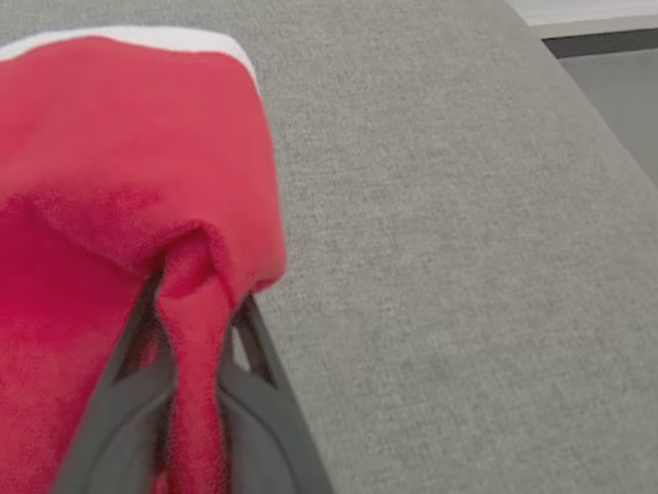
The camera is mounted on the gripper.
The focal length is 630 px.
the spot at pixel [449, 148]/the spot at pixel [533, 60] farther from lens: spot at pixel [533, 60]
the spot at pixel [390, 91] range from camera (centimeters): 27.1
3D distance between the spot at pixel [433, 362] and the spot at pixel [449, 148] (centimeters): 9.2
depth at the spot at pixel [433, 362] (centimeters): 20.0
measured depth of the spot at pixel [528, 91] (centimeters): 28.3
the spot at pixel [425, 204] distance from viewpoint (centimeters): 23.6
camera-to-spot at pixel [455, 8] distance (centimeters): 31.8
